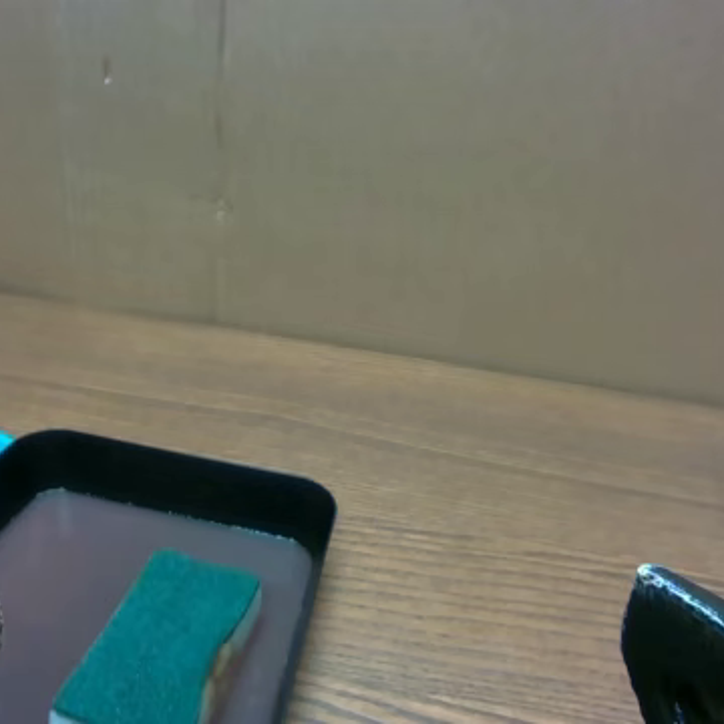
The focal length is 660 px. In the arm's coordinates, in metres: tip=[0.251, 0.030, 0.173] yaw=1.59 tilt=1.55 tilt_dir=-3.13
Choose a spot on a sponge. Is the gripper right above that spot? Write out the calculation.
Sponge: pixel (145, 676)
Spot straight below the gripper: below the picture
Offset right in the picture ≈ -0.048 m
Offset up in the picture ≈ 0.103 m
Picture right, in the arm's axes = (cos(yaw), sin(yaw)) = (cos(1.59), sin(1.59)) = (-0.019, 1.000)
Picture up, in the arm's axes = (-sin(yaw), cos(yaw)) = (-1.000, -0.019)
Move = offset right × picture right + offset up × picture up = -0.048 × (-0.019, 1.000) + 0.103 × (-1.000, -0.019) = (-0.102, -0.050) m
Goal = tip + move = (0.251, 0.030) + (-0.102, -0.050) = (0.149, -0.020) m
Distance to move = √((-0.102)² + (-0.050)²) = 0.114 m
Lined up (within 0.02 m)? 0.114 ≥ 0.02, so no
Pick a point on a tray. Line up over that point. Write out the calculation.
Tray: pixel (79, 501)
Spot straight below the gripper: below the picture
Offset right in the picture ≈ -0.117 m
Offset up in the picture ≈ 0.237 m
Picture right, in the arm's axes = (cos(yaw), sin(yaw)) = (cos(1.59), sin(1.59)) = (-0.019, 1.000)
Picture up, in the arm's axes = (-sin(yaw), cos(yaw)) = (-1.000, -0.019)
Move = offset right × picture right + offset up × picture up = -0.117 × (-0.019, 1.000) + 0.237 × (-1.000, -0.019) = (-0.235, -0.122) m
Goal = tip + move = (0.251, 0.030) + (-0.235, -0.122) = (0.016, -0.092) m
Distance to move = √((-0.235)² + (-0.122)²) = 0.265 m
Lined up to begin with (within 0.02 m)? 0.265 ≥ 0.02, so no
